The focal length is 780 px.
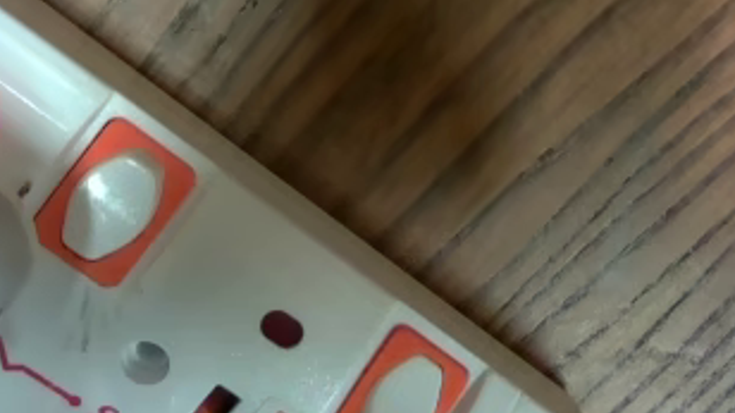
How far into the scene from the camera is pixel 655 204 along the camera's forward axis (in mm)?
142

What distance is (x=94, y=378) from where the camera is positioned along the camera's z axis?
118mm

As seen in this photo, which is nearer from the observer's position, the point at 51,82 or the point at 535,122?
the point at 51,82

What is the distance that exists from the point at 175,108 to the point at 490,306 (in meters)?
0.07

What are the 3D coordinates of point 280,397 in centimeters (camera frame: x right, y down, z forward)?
(-1.4, 3.0, 12.1)

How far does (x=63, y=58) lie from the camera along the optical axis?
4.44 inches

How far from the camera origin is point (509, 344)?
14.9cm

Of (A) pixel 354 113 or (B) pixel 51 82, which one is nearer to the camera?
(B) pixel 51 82

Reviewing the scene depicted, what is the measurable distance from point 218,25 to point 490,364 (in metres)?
0.07

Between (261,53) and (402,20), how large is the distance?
0.02 metres

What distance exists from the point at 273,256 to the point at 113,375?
0.099 ft

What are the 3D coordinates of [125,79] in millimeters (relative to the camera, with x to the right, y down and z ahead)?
(-38, -20, 122)

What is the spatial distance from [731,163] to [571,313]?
4.0 cm

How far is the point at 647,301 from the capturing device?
0.15 m

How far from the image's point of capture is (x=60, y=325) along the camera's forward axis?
115mm

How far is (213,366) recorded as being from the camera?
0.390 ft

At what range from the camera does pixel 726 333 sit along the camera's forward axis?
150 millimetres

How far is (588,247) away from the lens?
14.4 cm

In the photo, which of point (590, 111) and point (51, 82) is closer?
point (51, 82)

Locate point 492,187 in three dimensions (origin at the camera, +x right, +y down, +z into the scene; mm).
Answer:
(22, -4, 139)

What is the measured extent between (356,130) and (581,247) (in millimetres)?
47
